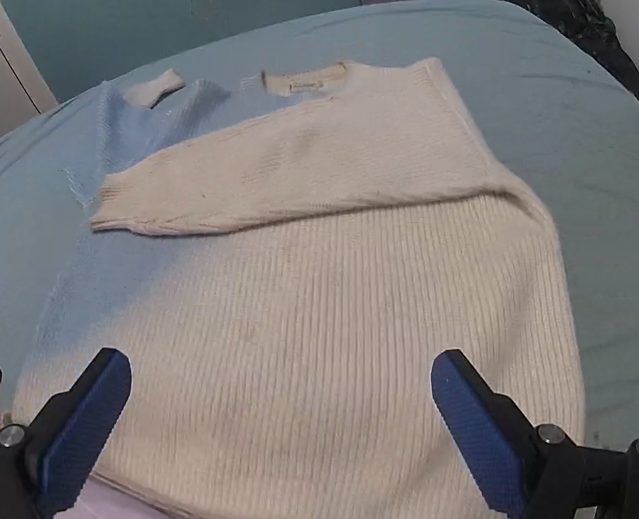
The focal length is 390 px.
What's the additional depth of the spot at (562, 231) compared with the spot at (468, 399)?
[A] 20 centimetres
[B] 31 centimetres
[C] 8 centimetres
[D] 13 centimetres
[A]

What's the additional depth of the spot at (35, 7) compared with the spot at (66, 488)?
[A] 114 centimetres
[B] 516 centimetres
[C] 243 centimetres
[A]

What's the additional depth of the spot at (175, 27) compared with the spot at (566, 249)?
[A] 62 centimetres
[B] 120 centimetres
[B]

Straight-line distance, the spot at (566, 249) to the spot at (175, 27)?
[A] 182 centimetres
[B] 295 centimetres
[A]

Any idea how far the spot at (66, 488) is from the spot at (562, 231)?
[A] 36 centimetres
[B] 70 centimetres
[A]

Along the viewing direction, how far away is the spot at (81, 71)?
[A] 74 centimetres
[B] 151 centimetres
[B]

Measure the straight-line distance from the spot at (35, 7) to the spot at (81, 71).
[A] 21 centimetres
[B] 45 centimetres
[B]

